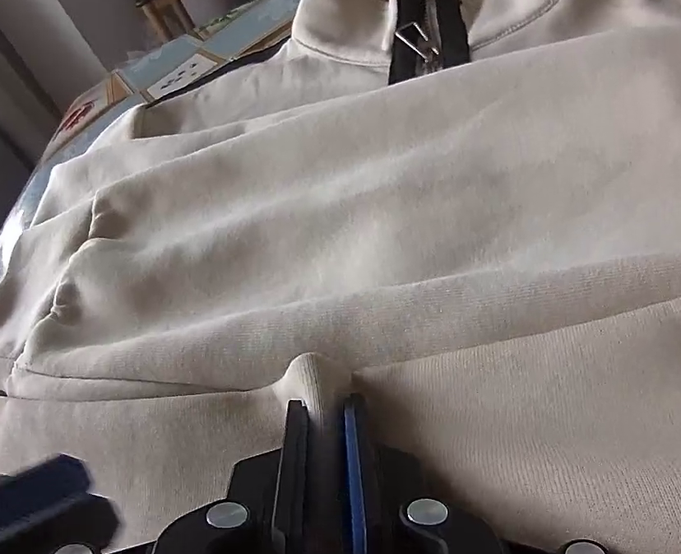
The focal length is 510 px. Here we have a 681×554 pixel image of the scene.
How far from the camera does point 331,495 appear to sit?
0.10m

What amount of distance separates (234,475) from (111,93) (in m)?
0.45

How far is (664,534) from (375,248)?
120mm

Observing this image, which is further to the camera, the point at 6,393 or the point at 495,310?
the point at 6,393

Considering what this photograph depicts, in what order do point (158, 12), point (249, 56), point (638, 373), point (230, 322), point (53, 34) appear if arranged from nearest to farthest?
point (638, 373) → point (230, 322) → point (249, 56) → point (158, 12) → point (53, 34)

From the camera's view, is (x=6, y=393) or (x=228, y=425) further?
(x=6, y=393)

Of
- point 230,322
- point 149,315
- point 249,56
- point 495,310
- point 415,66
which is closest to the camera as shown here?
point 495,310

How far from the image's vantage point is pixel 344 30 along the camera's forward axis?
27.8cm

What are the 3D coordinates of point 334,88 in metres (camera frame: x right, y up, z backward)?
(-0.003, 0.101, -0.257)

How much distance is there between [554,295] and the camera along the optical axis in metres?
0.12

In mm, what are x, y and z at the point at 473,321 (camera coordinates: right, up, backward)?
(34, -11, -125)

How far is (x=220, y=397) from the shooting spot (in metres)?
0.14

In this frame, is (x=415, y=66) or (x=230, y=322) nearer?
(x=230, y=322)

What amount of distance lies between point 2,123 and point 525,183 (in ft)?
4.94

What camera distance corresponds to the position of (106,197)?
0.23m

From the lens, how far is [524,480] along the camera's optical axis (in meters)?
0.10

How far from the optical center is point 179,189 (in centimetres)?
22.3

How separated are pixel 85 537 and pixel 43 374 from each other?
0.288 ft

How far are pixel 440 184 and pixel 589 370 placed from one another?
0.09 metres

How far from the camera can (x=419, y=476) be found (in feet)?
0.30

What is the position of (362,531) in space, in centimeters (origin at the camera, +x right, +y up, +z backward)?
(0.4, -4.1, -7.5)

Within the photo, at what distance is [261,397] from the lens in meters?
0.14

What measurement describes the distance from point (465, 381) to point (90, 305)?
15.3 cm
